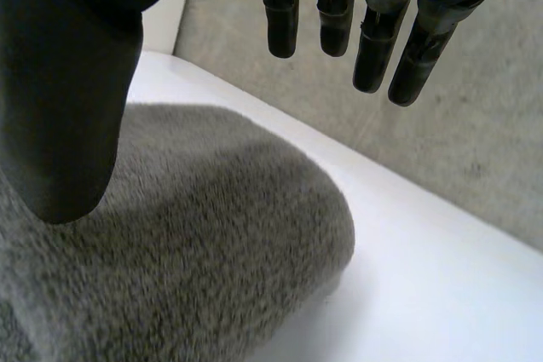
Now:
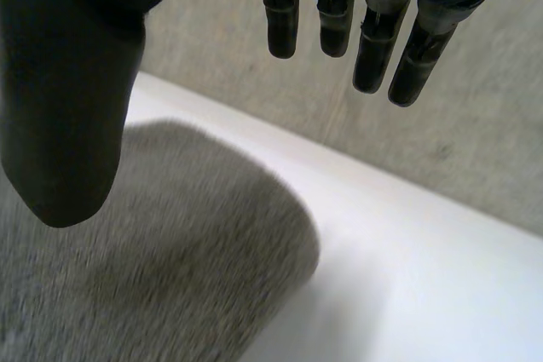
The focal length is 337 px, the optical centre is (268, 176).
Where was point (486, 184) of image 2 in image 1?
[519, 208]
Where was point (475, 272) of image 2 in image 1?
[502, 294]
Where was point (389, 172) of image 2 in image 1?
[419, 184]
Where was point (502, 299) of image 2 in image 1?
[530, 325]
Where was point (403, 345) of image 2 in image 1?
[427, 356]
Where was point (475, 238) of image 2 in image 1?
[503, 261]
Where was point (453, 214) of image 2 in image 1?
[481, 233]
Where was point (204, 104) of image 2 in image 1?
[239, 96]
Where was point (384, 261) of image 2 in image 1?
[411, 270]
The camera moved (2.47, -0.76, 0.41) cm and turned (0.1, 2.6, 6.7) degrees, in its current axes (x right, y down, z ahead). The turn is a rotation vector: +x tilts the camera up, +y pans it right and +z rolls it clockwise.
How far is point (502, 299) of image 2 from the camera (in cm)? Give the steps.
Match in image 1: (530, 325)
Lens distortion: small
Corrected for the turn = (530, 325) rotated by (-0.1, -2.6, -6.7) degrees = (521, 291)
Shift in x = 521 - 502 = 19 px
Pixels from centre = 521 - 268 = 253 px
Depth = (focal length * move right - pixels from centre * move ahead) / shift = (337 * 2.47 - 253 * 0.41) / 19 = (832.39 - 103.73) / 19 = 728.66 / 19 = 38.4 cm
